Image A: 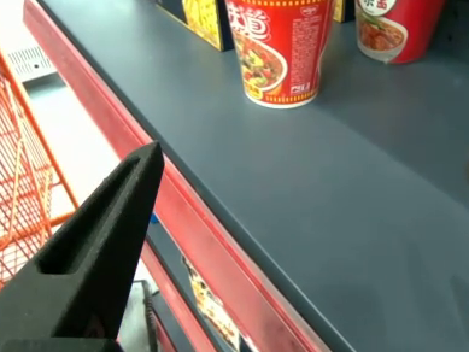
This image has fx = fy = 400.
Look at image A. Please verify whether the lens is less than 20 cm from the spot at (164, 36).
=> no
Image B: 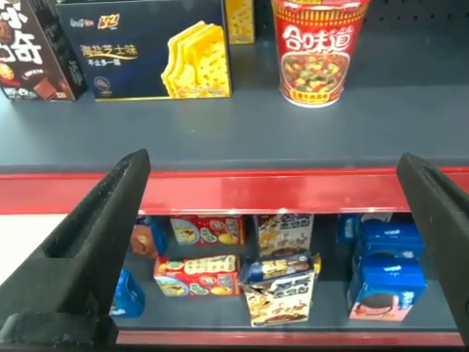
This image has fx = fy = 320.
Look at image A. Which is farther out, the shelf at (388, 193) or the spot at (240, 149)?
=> spot at (240, 149)
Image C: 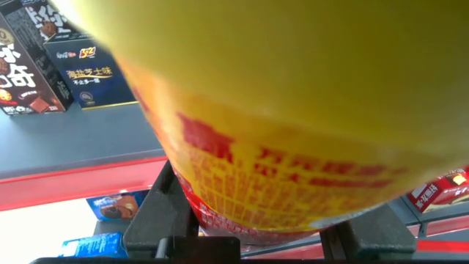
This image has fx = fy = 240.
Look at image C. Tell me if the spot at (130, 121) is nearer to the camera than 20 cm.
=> no
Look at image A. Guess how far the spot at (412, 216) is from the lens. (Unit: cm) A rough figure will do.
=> 25
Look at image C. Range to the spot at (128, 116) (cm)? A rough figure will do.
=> 35
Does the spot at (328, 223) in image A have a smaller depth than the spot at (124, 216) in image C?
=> yes
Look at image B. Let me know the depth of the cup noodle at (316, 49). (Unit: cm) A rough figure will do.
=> 29
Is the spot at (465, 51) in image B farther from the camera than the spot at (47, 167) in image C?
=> yes
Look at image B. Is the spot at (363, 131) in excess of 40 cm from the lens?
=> no
